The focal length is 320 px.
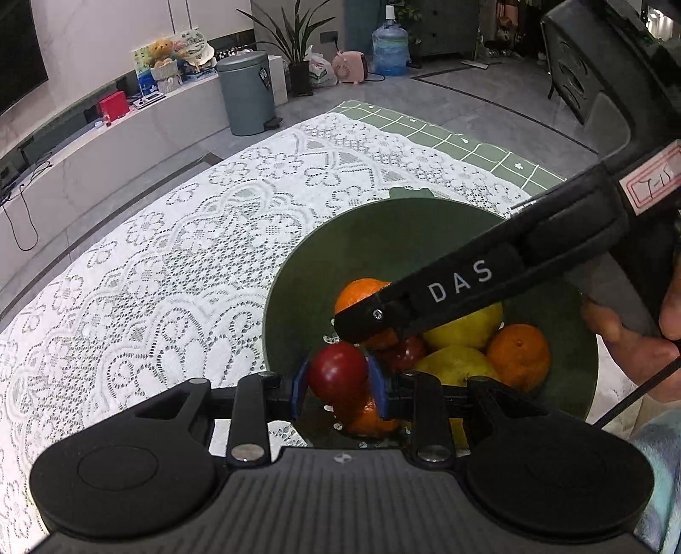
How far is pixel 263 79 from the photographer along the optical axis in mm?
1231

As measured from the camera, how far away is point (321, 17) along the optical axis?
164.0cm

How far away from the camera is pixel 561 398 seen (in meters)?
0.149

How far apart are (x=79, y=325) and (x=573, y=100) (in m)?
0.443

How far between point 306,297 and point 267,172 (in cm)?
26.8

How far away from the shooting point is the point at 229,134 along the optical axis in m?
1.453

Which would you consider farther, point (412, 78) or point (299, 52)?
point (412, 78)

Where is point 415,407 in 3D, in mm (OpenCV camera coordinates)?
(21, 34, 83)

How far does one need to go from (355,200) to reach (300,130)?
223 millimetres

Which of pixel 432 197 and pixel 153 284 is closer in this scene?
pixel 432 197

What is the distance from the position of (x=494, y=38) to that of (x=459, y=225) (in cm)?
472.8

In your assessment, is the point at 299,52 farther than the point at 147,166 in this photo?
Yes

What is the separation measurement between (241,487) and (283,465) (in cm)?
1.0

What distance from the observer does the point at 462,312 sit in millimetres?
94

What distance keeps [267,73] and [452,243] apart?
1455 mm

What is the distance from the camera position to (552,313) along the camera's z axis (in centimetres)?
18.4

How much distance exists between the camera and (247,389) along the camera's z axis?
94 millimetres

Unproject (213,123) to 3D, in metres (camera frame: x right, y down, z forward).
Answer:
(-0.674, -0.844, 1.422)

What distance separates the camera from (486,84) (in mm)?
2023

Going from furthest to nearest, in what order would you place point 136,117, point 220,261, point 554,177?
point 136,117
point 554,177
point 220,261

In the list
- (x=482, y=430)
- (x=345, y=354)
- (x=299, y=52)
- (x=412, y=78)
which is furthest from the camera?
(x=412, y=78)

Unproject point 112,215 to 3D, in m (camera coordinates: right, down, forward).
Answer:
(-1.013, -0.305, 1.112)

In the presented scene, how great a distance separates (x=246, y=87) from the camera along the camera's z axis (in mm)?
1218
